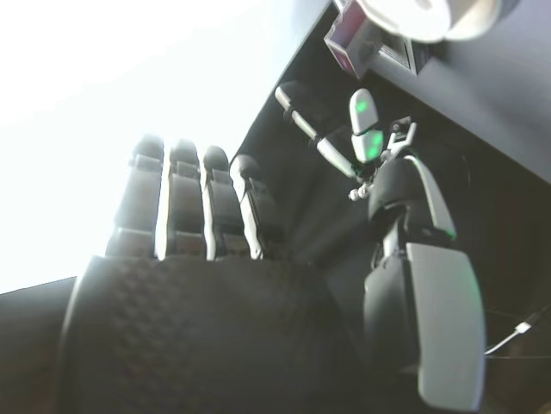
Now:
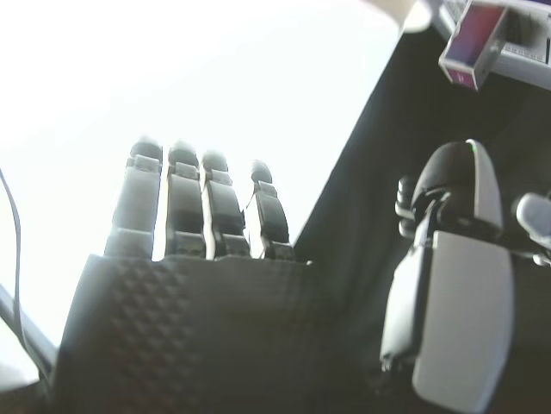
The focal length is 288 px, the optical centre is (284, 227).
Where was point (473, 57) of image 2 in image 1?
[346, 42]
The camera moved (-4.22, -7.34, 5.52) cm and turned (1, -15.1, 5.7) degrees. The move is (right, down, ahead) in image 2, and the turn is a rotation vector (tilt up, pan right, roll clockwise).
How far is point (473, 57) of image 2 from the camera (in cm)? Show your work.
In image 1: (346, 42)
Lens distortion: too large to triangulate
Depth by eye ≈ 30.1 cm
